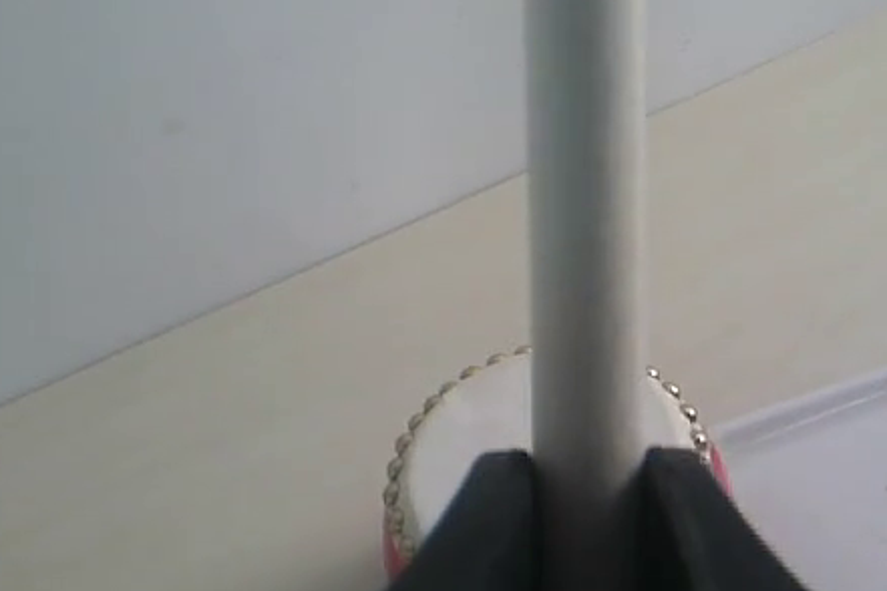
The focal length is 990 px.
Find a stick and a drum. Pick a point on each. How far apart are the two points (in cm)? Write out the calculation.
Stick: at (582, 183), depth ≈ 10.4 cm
Drum: at (465, 439), depth ≈ 37.0 cm
Offset in the image plane ≈ 8.6 cm
Depth offset = 37.0 - 10.4 = 26.6 cm
Distance = √(offset in the image plane² + depth offset²) = √(8.6² + 26.6²) = 28.0 cm
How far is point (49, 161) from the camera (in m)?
0.508
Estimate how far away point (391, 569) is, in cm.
36.1
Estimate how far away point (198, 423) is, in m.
0.543
